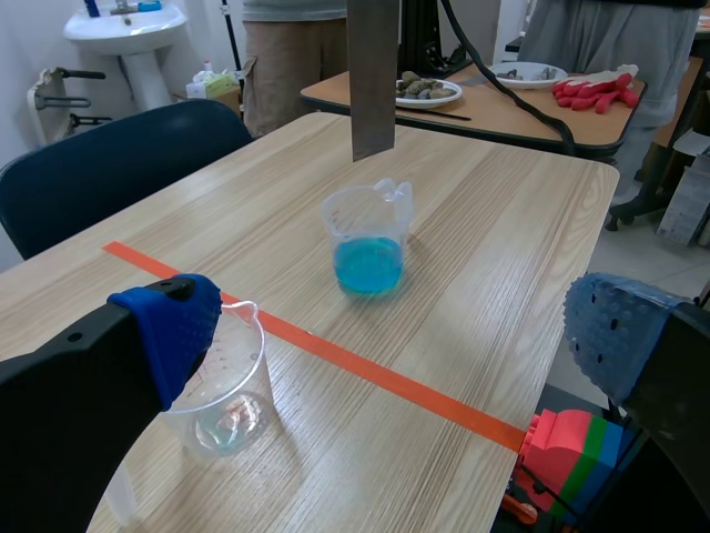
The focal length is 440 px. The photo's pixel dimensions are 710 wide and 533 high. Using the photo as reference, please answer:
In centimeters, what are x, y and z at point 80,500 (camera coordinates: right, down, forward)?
(-4.7, 3.8, 7.3)

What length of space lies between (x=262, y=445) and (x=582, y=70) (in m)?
1.177

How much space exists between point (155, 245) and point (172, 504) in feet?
1.144

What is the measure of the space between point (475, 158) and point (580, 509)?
21.40 inches

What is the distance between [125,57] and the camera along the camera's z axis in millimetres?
2191

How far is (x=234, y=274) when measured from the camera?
1.655 ft

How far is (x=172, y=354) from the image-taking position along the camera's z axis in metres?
0.094

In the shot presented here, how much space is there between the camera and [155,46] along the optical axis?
6.886 ft

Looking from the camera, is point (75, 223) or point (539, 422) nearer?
point (539, 422)

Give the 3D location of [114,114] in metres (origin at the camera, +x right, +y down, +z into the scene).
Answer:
(-1.328, -0.877, 2.357)

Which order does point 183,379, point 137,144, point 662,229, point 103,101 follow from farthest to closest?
point 103,101 → point 662,229 → point 137,144 → point 183,379

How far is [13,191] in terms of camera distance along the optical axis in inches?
23.29

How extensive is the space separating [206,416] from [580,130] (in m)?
0.778

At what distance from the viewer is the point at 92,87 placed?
223.8 centimetres

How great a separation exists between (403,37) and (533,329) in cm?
90.6

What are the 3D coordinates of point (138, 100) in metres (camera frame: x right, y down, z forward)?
(-1.183, -0.941, 2.322)

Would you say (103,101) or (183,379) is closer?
(183,379)

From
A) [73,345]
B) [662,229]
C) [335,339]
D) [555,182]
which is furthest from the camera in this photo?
[662,229]

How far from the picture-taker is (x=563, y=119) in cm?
81.1

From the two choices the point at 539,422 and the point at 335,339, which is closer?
the point at 539,422

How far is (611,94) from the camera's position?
867 mm

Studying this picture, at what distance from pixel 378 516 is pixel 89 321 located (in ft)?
0.878

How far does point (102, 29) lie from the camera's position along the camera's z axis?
6.724ft
